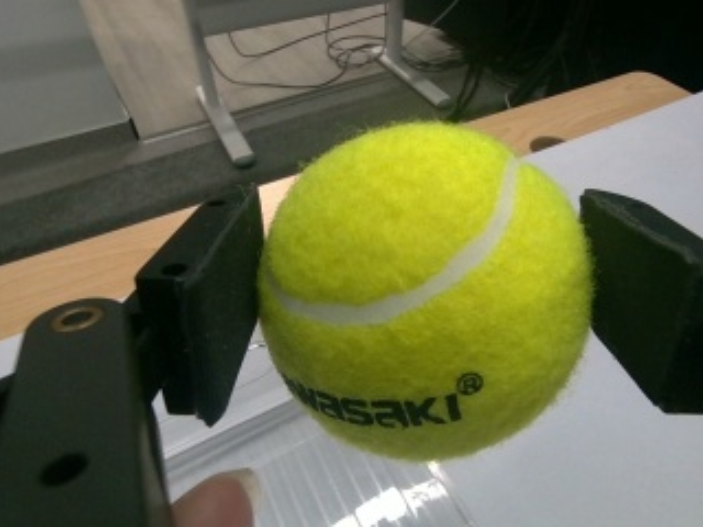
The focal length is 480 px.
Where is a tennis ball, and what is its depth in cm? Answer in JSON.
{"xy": [425, 279], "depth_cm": 6.5}
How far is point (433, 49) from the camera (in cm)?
221.4
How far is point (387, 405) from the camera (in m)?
0.069
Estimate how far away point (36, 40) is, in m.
1.401
